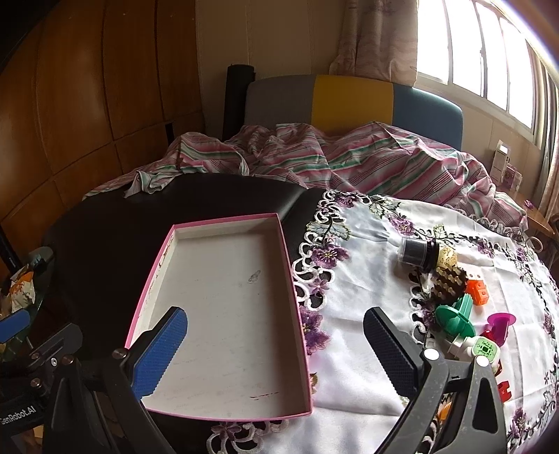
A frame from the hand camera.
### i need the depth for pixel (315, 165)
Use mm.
approx. 656 mm

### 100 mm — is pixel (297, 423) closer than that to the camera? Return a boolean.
false

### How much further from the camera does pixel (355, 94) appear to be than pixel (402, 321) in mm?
approx. 530 mm

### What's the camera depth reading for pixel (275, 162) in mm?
approx. 695 mm

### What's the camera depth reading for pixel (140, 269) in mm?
approx. 320 mm

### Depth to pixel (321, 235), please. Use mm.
approx. 361 mm

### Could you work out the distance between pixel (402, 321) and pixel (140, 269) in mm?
approx. 412 mm

